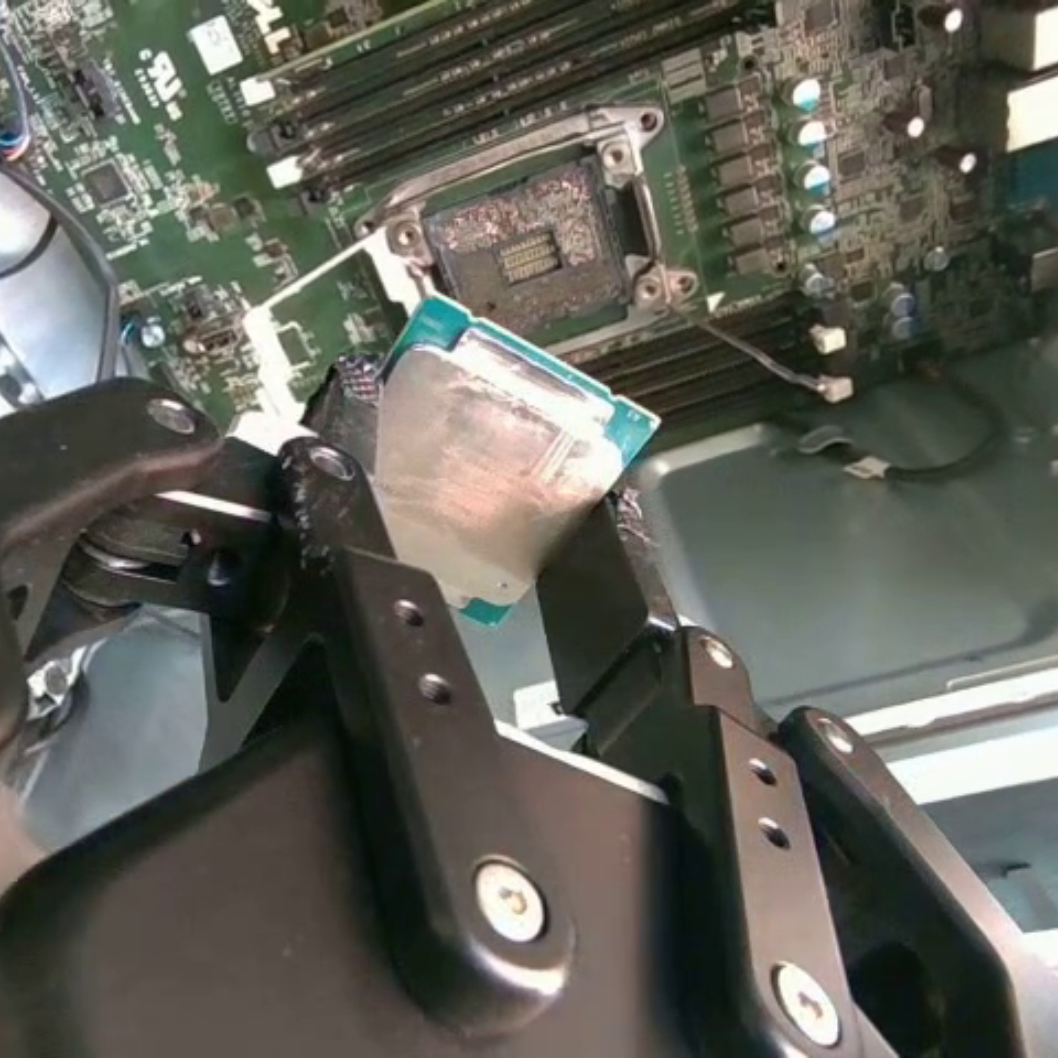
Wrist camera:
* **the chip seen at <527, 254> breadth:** 6.0 centimetres
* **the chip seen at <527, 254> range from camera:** 29.2 centimetres
